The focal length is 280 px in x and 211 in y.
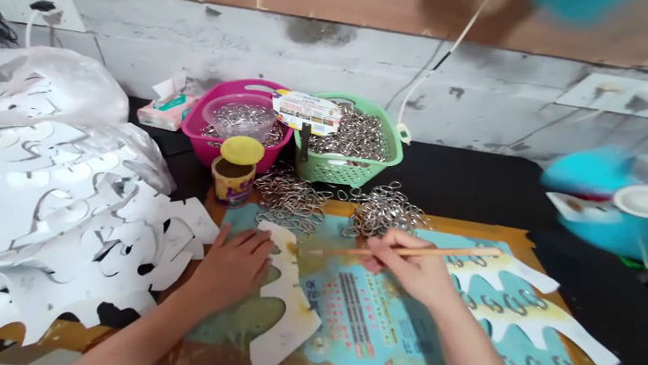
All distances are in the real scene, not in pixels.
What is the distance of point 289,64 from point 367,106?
218 millimetres

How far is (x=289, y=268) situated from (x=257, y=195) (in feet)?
0.541

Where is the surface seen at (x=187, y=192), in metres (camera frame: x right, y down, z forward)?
(-0.292, 0.029, 0.572)

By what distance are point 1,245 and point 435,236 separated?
0.617 metres

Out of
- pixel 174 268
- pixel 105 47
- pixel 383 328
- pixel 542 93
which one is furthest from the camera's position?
pixel 542 93

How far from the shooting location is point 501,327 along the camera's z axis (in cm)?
48.4

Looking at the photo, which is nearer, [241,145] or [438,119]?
[241,145]

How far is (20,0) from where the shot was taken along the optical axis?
1.230 ft

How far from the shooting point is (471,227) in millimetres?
601

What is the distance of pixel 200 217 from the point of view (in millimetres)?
438

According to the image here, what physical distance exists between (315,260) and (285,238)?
6.1 centimetres

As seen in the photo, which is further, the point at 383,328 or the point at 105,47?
the point at 105,47

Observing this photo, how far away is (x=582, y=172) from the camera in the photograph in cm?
77.0

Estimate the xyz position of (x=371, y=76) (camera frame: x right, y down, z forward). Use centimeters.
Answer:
(9.9, -29.6, 56.8)

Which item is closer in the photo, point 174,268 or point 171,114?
point 174,268

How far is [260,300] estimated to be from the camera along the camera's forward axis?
406 mm

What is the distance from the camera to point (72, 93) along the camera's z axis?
379 millimetres

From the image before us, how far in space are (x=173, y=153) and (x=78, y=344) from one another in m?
0.385

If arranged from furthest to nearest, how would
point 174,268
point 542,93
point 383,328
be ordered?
point 542,93
point 383,328
point 174,268

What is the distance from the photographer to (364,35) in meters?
0.479

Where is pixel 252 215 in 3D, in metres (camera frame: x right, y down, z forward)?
(-0.124, 0.073, 0.482)

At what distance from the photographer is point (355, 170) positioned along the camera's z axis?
1.711ft

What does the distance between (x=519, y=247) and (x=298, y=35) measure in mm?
654
